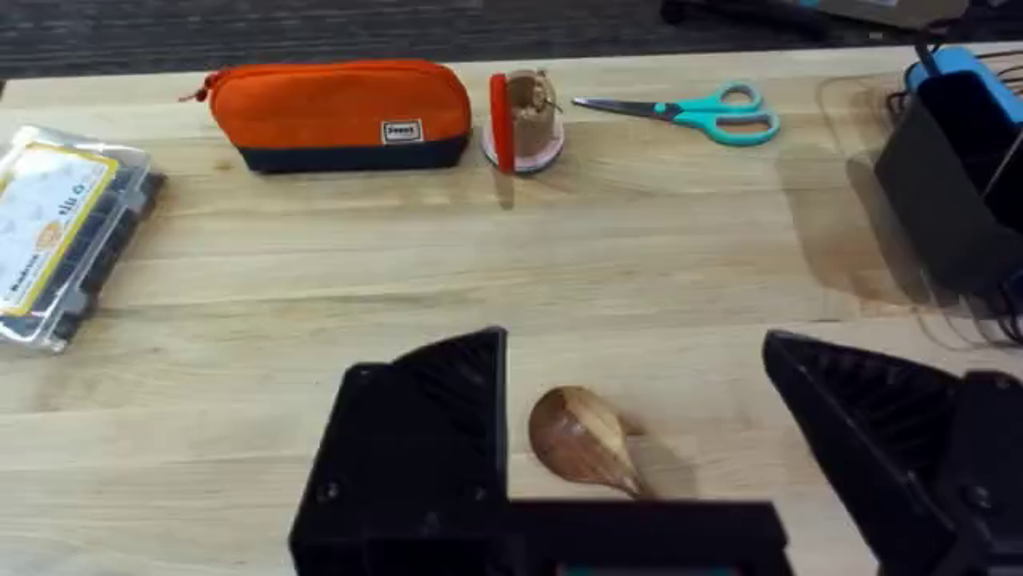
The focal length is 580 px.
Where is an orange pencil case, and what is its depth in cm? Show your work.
Location: (339, 112)
Endpoints: (215, 120), (471, 112)
Size in pixels = √((471 - 215)² + (120 - 112)²) = 256 px
Physical size ≈ 23.1 cm
Depth = focal length · physical size / size in pixels = 580 · 23.1 / 256 = 52.3 cm
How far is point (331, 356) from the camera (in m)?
0.500
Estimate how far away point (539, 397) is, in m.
0.488
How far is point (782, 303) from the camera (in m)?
0.523
